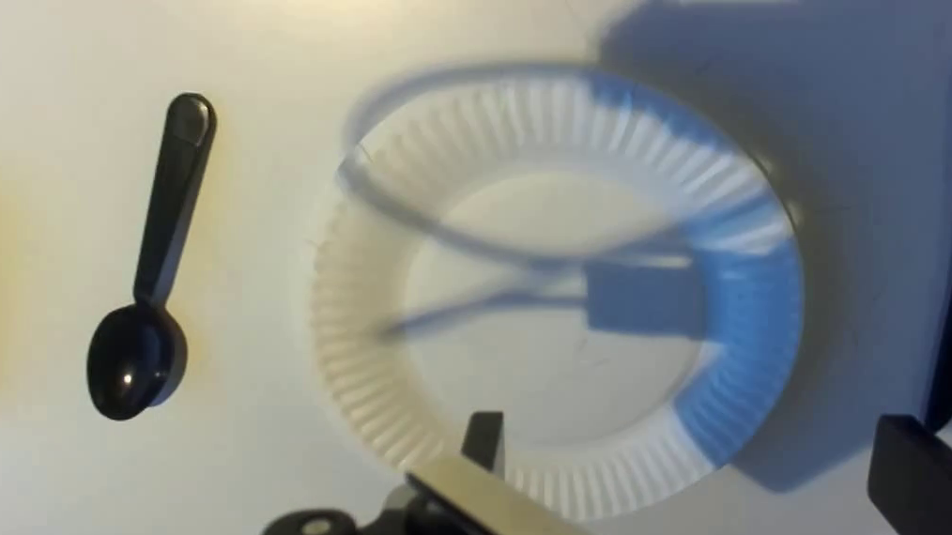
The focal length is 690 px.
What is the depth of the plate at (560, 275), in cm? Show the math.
Actual span ~ 21.5 cm
Opposite edges: (326, 220), (794, 355)
Span in the image = sqrt((794 - 326)**2 + (355 - 220)**2) = 487 px
Distance from the camera = focal length * actual span / span in the image = 690 * 21.5 / 487 = 30.5 cm
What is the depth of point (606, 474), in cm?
34.6
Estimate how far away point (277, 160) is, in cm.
28.5
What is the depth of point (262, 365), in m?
0.328
